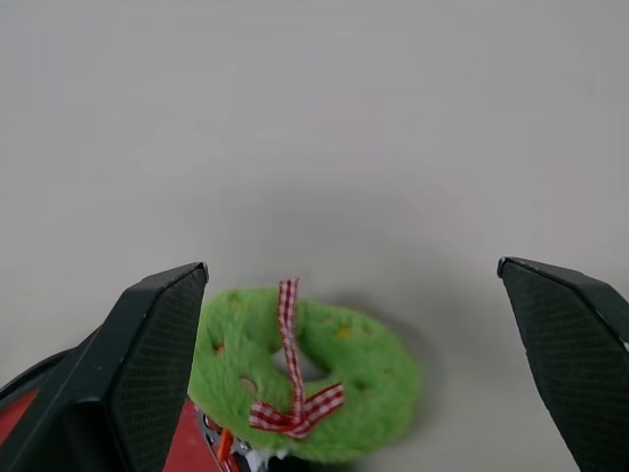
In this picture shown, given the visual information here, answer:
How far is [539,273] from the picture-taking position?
0.295ft

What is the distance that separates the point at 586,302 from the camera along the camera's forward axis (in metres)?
0.07

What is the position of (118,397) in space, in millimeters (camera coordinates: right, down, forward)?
(-27, 22, 60)

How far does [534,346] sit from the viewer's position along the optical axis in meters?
0.09

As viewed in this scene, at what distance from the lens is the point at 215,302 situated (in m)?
0.16

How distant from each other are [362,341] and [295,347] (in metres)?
0.02

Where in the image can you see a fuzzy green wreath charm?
(305,375)

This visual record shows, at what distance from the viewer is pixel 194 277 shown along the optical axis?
0.10 metres

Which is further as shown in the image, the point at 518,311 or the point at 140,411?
the point at 518,311

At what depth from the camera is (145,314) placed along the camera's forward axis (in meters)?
0.07

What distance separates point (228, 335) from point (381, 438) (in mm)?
59

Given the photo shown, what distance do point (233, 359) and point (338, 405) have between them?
0.04 metres

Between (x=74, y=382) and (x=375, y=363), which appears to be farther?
(x=375, y=363)

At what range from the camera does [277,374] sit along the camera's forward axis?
148 millimetres

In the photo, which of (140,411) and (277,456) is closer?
(140,411)

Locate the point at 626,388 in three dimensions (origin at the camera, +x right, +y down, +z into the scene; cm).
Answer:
(4.5, 2.2, 6.4)

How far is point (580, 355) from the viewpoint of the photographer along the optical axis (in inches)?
2.95
